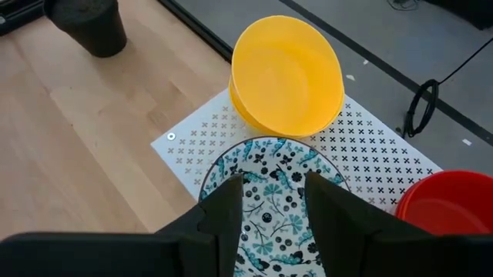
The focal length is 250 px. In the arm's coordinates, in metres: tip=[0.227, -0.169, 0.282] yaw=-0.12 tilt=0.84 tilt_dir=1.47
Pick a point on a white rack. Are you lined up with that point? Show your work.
White rack: at (370, 155)
Spot straight below the gripper: (262, 226)
Gap right in the image: about 0.122 m
Gap up in the image: about 0.079 m
Image right, in the arm's axes = (cos(yaw), sin(yaw)) = (cos(-0.12), sin(-0.12)) = (0.993, -0.120)
Image up, in the arm's axes = (-sin(yaw), cos(yaw)) = (0.120, 0.993)
Move = gap right * image right + gap up * image up = 0.122 * (0.993, -0.120) + 0.079 * (0.120, 0.993) = (0.131, 0.064) m
Goal = tip + move = (0.227, -0.169) + (0.131, 0.064) = (0.358, -0.105) m
Length of the move = sqrt(0.131^2 + 0.064^2) = 0.146 m
Lined up (within 0.02 m)? 0.146 >= 0.02, so no
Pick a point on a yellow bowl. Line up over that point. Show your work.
Yellow bowl: at (286, 73)
Spot straight below the gripper: (262, 226)
Gap right in the image: about 0.033 m
Gap up in the image: about 0.169 m
Image right, in the arm's axes = (cos(yaw), sin(yaw)) = (cos(-0.12), sin(-0.12)) = (0.993, -0.120)
Image up, in the arm's axes = (-sin(yaw), cos(yaw)) = (0.120, 0.993)
Move = gap right * image right + gap up * image up = 0.033 * (0.993, -0.120) + 0.169 * (0.120, 0.993) = (0.053, 0.164) m
Goal = tip + move = (0.227, -0.169) + (0.053, 0.164) = (0.280, -0.005) m
Length of the move = sqrt(0.053^2 + 0.164^2) = 0.172 m
Lined up before moving (within 0.02 m)? 0.172 >= 0.02, so no
